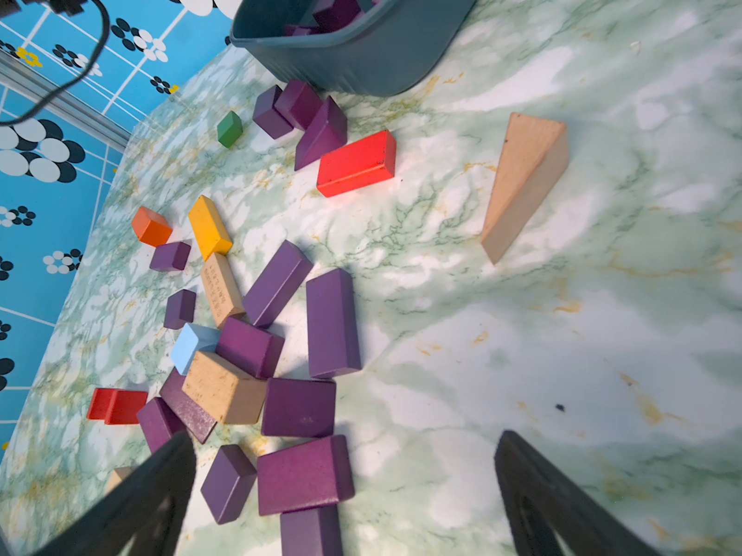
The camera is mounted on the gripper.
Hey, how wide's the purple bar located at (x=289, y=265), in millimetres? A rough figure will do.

Approximately 30 millimeters

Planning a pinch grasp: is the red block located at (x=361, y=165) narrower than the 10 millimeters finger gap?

No

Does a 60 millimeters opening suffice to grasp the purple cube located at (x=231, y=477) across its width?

Yes

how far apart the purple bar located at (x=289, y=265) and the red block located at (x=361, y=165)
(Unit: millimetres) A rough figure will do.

Approximately 83 millimeters

